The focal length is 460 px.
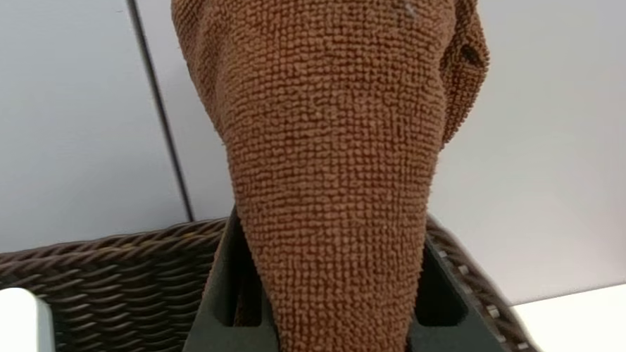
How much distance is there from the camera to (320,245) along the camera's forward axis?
65 mm

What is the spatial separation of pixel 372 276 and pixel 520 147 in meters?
0.21

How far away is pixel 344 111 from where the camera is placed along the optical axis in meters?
0.06

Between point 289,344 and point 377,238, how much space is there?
0.071 ft

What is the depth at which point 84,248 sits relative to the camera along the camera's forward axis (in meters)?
0.22

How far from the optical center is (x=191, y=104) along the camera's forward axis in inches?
7.99

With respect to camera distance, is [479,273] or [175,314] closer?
[479,273]

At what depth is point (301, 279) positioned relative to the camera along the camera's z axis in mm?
66

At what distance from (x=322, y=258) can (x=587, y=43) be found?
222mm

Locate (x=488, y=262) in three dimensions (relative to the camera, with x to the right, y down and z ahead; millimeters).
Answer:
(107, 54, 284)

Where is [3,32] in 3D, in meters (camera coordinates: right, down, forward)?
(-0.125, -0.058, 0.176)

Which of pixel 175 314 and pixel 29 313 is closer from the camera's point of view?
pixel 29 313

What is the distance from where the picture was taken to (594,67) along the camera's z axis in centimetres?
23.6

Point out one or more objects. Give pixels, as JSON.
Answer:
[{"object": "brown towel", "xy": [323, 122]}]

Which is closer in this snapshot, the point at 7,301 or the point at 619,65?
the point at 7,301

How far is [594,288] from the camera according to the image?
1.031 feet

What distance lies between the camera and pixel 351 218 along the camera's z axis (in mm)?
64

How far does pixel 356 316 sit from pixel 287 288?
0.01 m
